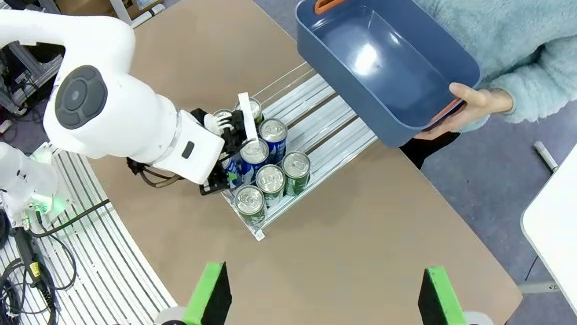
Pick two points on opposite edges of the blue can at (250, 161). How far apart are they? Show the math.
Real span: about 4.5 cm
Edge pixels: (241, 161), (266, 161)
Span in pixels = 266 - 241 = 25 px
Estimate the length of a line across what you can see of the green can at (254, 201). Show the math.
Real span: about 4.8 cm
Edge pixels: (240, 212), (263, 196)
Span in pixels = sqrt((263 - 240)^2 + (212 - 196)^2) = 28 px
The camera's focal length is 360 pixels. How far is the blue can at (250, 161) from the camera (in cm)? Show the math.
Depth = focal length * real span / span in pixels = 360 * 4.5 / 25 = 64.8 cm
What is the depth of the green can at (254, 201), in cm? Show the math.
Depth = focal length * real span / span in pixels = 360 * 4.8 / 28 = 61.7 cm
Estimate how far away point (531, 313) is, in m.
1.60
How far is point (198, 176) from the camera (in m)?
0.43
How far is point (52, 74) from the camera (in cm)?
159.5
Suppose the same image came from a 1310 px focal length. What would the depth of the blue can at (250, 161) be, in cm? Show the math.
Depth = focal length * real span / span in pixels = 1310 * 4.5 / 25 = 235.8 cm
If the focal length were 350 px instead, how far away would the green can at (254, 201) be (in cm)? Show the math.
Depth = focal length * real span / span in pixels = 350 * 4.8 / 28 = 60.0 cm
